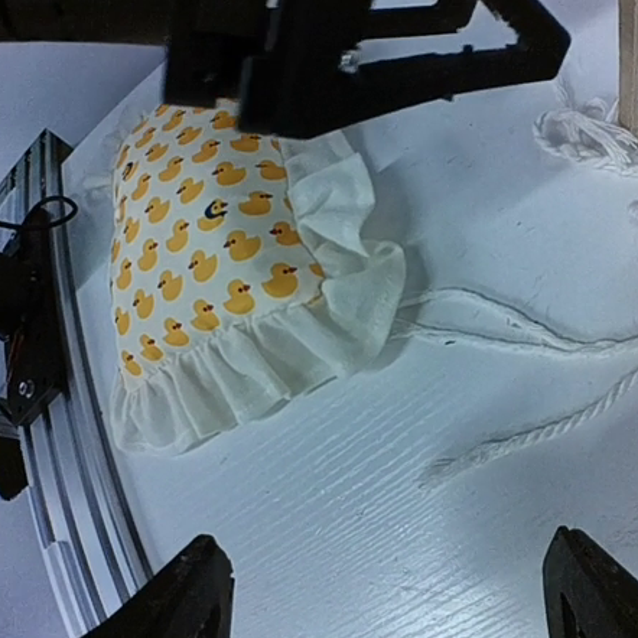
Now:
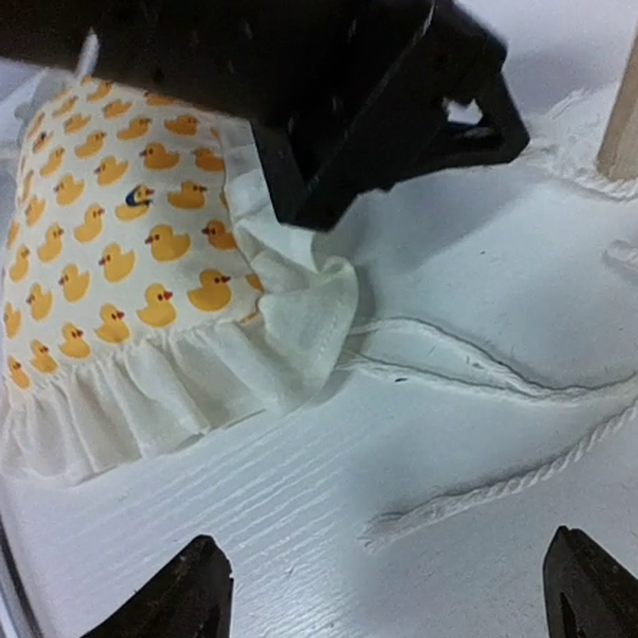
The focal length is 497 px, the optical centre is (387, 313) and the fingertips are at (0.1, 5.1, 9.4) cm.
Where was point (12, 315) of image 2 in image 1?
[121, 317]
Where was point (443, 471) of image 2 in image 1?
[489, 420]
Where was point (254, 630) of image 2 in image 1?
[332, 566]
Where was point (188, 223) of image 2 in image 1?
[258, 226]
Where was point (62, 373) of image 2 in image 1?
[168, 359]
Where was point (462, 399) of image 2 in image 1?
[503, 356]
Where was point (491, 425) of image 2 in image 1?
[529, 377]
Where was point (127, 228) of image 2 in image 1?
[209, 237]
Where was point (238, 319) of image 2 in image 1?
[306, 302]
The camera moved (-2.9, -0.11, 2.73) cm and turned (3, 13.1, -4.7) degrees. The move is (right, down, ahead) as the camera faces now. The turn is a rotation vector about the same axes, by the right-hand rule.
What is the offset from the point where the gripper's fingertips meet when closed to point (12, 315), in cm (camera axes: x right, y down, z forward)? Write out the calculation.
In image 1: (121, 317)
Lens distortion: too large to triangulate
Estimated depth: about 17.2 cm
Right of the camera: about -16.2 cm
Down from the camera: about 0.1 cm
From the fingertips = (right, down, depth) - fingertips = (-16.2, 0.1, 17.2) - (0.1, 5.1, 9.4) = (-16.3, -5.0, 7.8) cm
Would closing now pinch that exact spot? no
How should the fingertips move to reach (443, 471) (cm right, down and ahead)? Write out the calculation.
In image 1: (489, 420)
Lens distortion: small
Corrected for the turn = (489, 420) rotated by (-3, -13.1, 4.7) degrees = (365, 449)
Parallax in x = 365 - 443 = -78 px
Pixels from centre = 365 - 387 = -22 px
Depth = (focal length * move right - pixels from centre * move ahead) / parallax = (497 * (-2.9) - (-22) * 2.73) / (-78) = (-1441.3 - (-60.06)) / (-78) = -1381.24 / (-78) = 17.7 cm
Right of the camera: about 2.1 cm
Down from the camera: about 5.8 cm
From the fingertips = (right, down, depth) - fingertips = (2.1, 5.8, 17.7) - (0.1, 5.1, 9.4) = (2.0, 0.7, 8.3) cm
Would closing now pinch that exact spot? no
